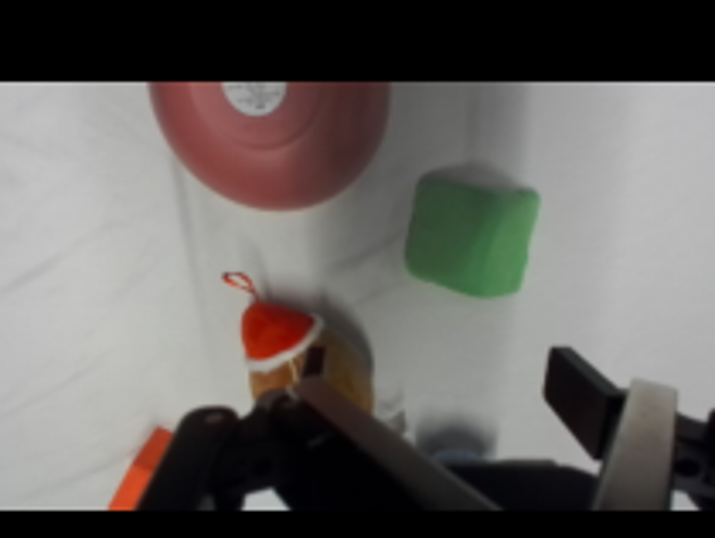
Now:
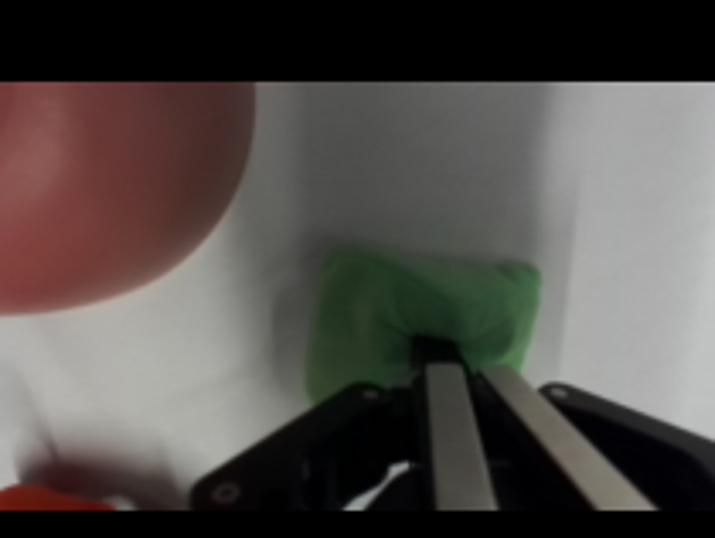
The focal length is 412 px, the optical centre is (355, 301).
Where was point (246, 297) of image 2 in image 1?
[375, 209]
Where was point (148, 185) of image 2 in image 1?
[351, 145]
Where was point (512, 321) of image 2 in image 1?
[517, 218]
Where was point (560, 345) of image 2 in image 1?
[548, 242]
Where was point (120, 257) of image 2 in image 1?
[332, 179]
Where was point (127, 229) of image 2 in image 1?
[339, 165]
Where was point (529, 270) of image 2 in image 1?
[529, 195]
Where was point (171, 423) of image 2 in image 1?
[330, 279]
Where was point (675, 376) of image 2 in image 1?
[619, 264]
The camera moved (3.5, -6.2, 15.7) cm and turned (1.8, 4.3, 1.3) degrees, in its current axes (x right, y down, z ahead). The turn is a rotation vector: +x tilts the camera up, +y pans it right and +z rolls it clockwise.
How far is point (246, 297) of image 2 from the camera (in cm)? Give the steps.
In image 1: (375, 209)
Lens distortion: small
Corrected for the turn = (375, 209) rotated by (-1.8, -4.3, -1.3) degrees = (342, 222)
Shift in x = 342 − 246 = 96 px
Pixels from centre = 342 − 355 = -13 px
Depth = (focal length × move right − pixels from centre × move ahead) / shift = (412 × 3.5 − (-13) × 15.7) / 96 = (1442 − (-204.1)) / 96 = 1646.1 / 96 = 17.1 cm
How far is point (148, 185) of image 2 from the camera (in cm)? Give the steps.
In image 1: (351, 145)
Lens distortion: small
Corrected for the turn = (351, 145) rotated by (-1.8, -4.3, -1.3) degrees = (317, 160)
Shift in x = 317 − 148 = 169 px
Pixels from centre = 317 − 355 = -38 px
Depth = (focal length × move right − pixels from centre × move ahead) / shift = (412 × 3.5 − (-38) × 15.7) / 169 = (1442 − (-596.6)) / 169 = 2038.6 / 169 = 12.1 cm
